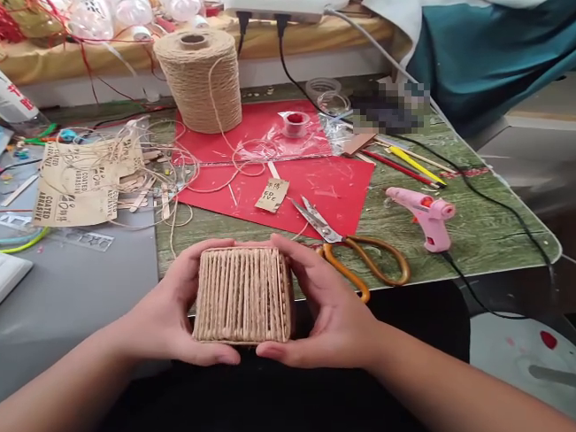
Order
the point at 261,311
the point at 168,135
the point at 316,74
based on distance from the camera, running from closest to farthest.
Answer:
the point at 261,311 → the point at 168,135 → the point at 316,74

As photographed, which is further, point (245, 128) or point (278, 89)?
point (278, 89)

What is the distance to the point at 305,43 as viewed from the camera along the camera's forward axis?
1.537ft

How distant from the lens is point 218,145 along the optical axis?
0.500 meters

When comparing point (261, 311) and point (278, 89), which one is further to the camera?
point (278, 89)

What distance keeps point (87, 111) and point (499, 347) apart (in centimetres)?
147.5

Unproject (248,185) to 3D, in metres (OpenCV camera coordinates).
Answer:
(-0.072, -0.070, 0.470)

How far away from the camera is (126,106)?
544 mm

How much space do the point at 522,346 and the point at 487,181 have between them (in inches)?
35.32

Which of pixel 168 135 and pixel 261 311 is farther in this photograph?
pixel 168 135

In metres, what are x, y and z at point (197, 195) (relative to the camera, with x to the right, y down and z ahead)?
(-0.155, -0.046, 0.454)

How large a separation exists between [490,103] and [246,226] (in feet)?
2.145

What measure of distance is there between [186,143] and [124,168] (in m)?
0.129

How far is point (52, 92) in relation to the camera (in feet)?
1.723

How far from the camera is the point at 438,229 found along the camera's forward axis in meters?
0.414

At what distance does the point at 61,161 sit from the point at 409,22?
2.283ft

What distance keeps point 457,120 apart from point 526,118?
12.6 centimetres

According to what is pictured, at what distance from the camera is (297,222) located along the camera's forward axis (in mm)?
446

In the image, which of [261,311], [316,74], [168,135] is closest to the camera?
[261,311]

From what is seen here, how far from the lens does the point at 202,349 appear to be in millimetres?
219

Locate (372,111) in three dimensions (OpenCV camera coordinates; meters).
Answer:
(0.163, -0.276, 0.554)

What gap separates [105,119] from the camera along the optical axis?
1.710ft

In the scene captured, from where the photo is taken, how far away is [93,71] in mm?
432
